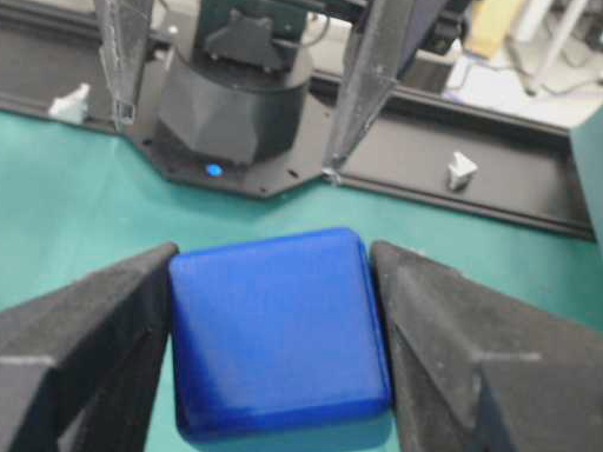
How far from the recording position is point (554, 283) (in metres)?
0.66

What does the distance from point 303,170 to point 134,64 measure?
404 millimetres

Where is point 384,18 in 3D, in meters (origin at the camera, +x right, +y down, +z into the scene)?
(0.026, -0.065, 0.240)

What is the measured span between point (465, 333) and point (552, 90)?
1453 mm

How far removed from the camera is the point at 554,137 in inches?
30.01

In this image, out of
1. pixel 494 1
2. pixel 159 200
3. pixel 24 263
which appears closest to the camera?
pixel 24 263

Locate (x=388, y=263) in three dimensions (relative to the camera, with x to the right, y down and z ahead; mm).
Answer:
(15, 6, 134)

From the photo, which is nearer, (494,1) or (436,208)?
(436,208)

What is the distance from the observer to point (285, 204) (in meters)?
0.63

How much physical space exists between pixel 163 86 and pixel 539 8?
126.0cm

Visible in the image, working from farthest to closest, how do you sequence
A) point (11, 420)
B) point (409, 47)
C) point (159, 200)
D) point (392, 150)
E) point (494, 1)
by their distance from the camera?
1. point (494, 1)
2. point (392, 150)
3. point (159, 200)
4. point (409, 47)
5. point (11, 420)

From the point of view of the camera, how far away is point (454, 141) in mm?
739

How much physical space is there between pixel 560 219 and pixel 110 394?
2.079 ft

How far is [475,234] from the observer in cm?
67.1

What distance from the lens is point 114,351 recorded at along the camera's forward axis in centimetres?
11.1

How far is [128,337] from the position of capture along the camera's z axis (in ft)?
0.39

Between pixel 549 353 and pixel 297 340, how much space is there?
0.192ft

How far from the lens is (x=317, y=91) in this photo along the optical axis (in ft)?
2.40

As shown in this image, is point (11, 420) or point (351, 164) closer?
point (11, 420)

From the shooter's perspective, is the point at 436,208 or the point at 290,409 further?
the point at 436,208

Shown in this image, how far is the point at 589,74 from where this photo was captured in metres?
1.53

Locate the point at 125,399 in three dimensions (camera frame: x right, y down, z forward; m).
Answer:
(-0.029, 0.028, 0.124)

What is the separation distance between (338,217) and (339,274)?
494mm
